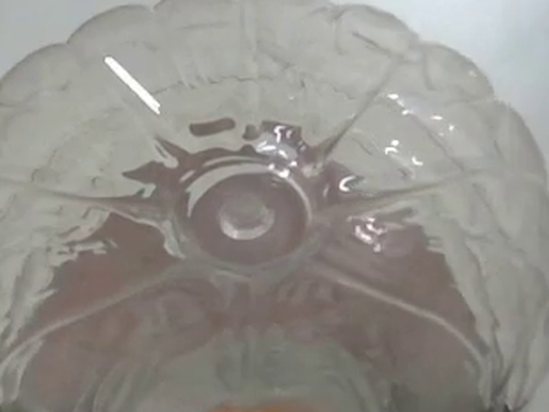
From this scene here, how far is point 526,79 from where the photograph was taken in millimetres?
338

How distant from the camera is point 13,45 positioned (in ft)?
1.715

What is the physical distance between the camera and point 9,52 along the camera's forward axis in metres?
0.526

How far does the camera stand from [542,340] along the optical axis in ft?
1.198

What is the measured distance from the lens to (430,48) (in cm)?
35.8

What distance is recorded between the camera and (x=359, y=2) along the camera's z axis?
1.225 ft
